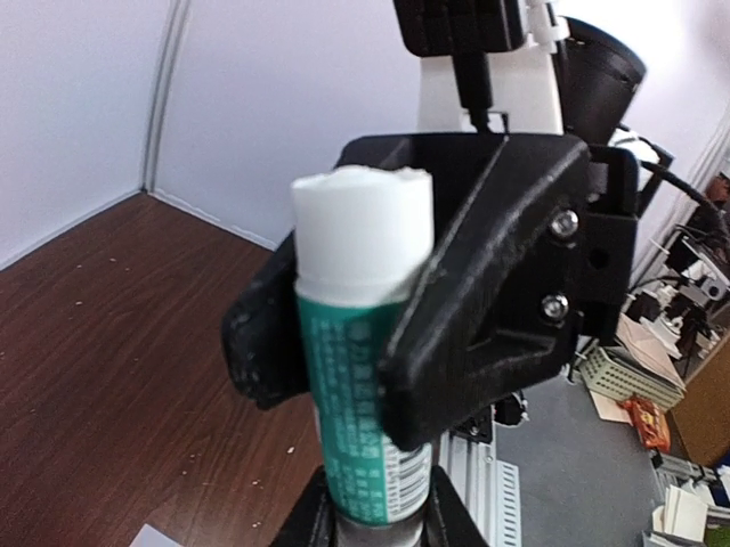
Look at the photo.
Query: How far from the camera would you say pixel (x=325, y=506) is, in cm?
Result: 7.1 centimetres from the camera.
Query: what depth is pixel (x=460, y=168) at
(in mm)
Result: It's roughly 89 millimetres from the lens.
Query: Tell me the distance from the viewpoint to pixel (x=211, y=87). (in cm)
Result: Looks like 63.7 centimetres.
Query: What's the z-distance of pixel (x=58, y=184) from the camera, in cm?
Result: Pixel (x=58, y=184) sits about 49.2 centimetres away.
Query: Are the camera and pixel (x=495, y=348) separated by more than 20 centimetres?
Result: no
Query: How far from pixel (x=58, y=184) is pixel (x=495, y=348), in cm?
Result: They're about 72.7 centimetres apart.
